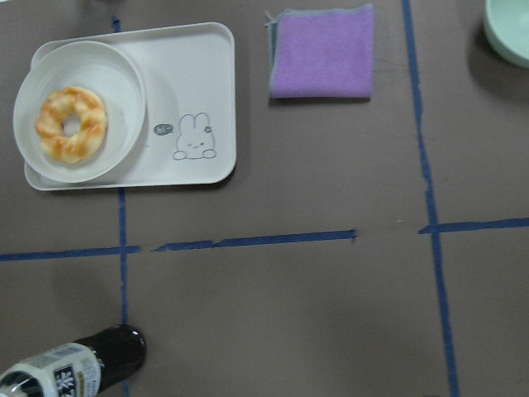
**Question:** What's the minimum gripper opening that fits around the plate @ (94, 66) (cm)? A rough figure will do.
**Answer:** Roughly 20 centimetres.

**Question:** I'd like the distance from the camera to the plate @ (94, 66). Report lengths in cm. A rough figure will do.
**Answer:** It's 54 centimetres away.

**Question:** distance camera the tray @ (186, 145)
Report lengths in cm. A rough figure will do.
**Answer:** Depth: 51 centimetres.

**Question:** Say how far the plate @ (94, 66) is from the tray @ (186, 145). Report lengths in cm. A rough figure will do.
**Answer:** About 18 centimetres.

